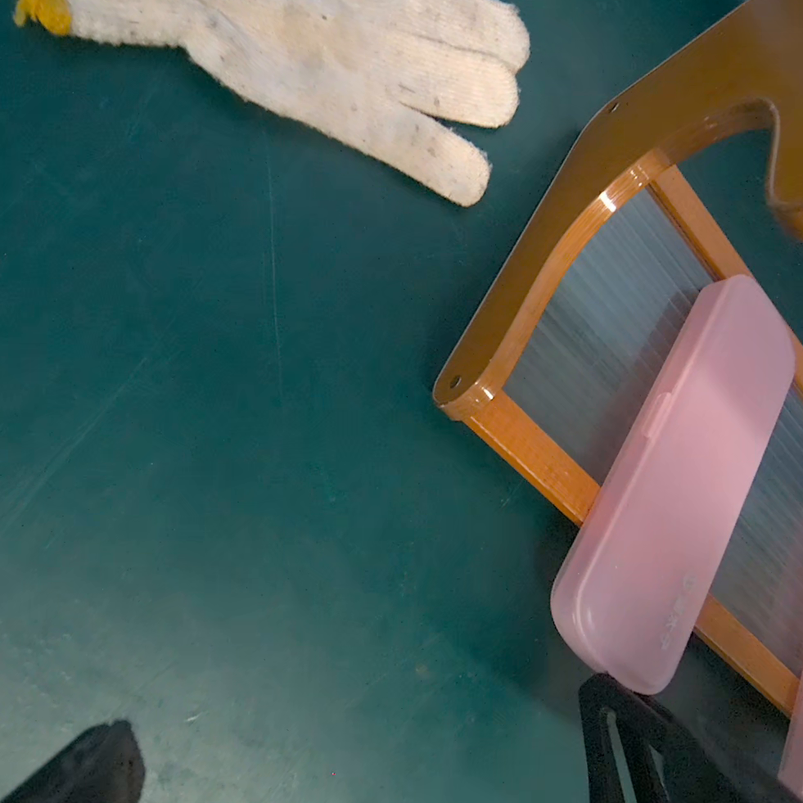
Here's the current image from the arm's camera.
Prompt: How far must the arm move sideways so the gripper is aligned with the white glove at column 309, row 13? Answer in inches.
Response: Approximately 1.5 inches left.

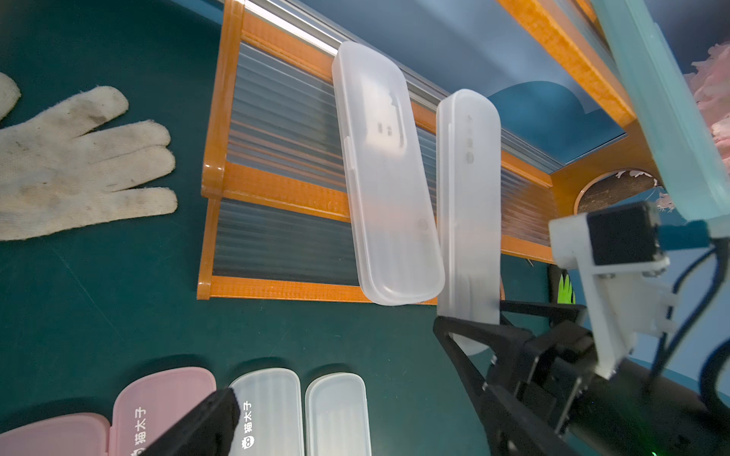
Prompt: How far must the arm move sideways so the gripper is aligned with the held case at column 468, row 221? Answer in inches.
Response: Approximately 3.7 inches right.

